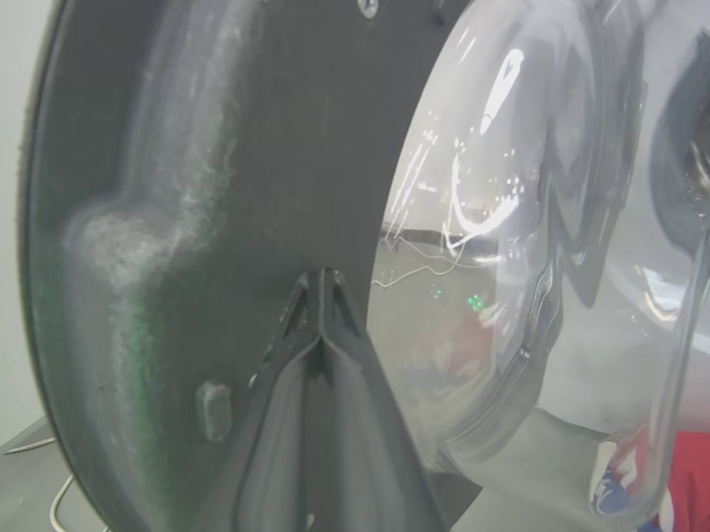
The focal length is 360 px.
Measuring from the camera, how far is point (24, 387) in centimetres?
61.5

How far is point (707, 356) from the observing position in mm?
435

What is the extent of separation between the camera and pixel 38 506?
23.27 inches

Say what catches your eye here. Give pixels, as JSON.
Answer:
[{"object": "white cable", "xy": [51, 502]}, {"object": "door", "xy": [199, 184]}]

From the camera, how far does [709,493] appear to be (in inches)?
15.84
